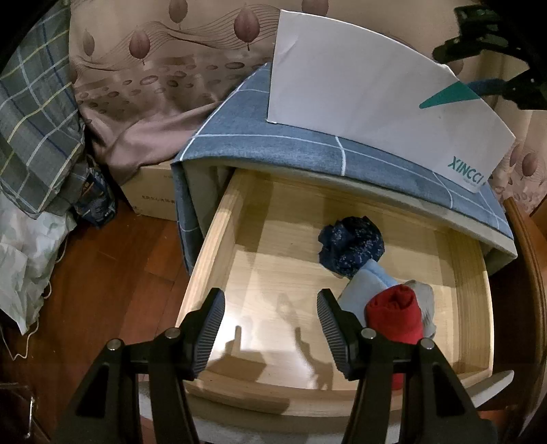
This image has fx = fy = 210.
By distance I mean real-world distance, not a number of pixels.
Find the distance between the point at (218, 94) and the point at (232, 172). About 0.356 m.
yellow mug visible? No.
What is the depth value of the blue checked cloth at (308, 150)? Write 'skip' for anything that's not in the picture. About 0.150 m.
